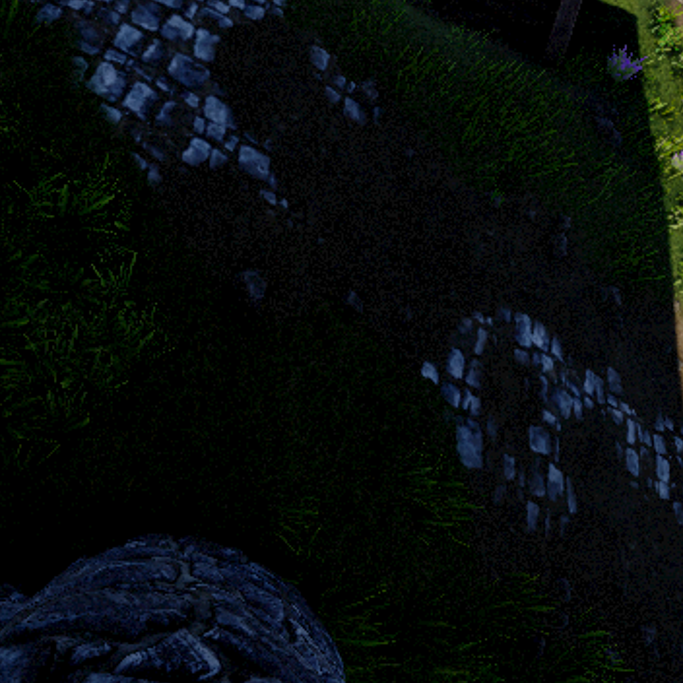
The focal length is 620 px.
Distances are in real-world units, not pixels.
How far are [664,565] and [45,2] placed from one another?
9441 mm

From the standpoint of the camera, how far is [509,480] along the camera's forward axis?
277 inches

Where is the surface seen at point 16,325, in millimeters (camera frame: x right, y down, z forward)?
(-2397, -152, 4477)

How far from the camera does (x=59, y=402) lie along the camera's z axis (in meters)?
4.43

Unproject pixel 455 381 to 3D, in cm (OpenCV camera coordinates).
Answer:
(118, 34, 683)

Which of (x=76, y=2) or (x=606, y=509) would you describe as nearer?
(x=76, y=2)

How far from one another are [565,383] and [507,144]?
3108mm

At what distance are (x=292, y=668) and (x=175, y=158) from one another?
13.5ft

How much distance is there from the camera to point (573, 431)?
312 inches

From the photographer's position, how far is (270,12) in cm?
659

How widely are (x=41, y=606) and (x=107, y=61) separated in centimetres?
450

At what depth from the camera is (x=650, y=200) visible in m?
10.1

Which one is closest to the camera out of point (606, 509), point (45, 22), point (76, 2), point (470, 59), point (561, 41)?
point (45, 22)

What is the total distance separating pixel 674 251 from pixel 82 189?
29.9 ft

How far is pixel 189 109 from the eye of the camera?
557 cm

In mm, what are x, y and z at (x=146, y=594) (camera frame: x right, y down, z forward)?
(-822, 1012, 2765)

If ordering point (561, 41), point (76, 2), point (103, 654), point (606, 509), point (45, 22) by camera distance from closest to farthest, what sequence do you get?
point (103, 654), point (45, 22), point (76, 2), point (606, 509), point (561, 41)

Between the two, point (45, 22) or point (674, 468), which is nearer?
point (45, 22)

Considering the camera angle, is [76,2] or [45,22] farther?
[76,2]

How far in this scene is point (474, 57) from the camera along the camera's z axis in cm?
886

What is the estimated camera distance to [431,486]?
6.03m

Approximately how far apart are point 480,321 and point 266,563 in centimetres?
366

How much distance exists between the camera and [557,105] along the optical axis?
31.4 ft
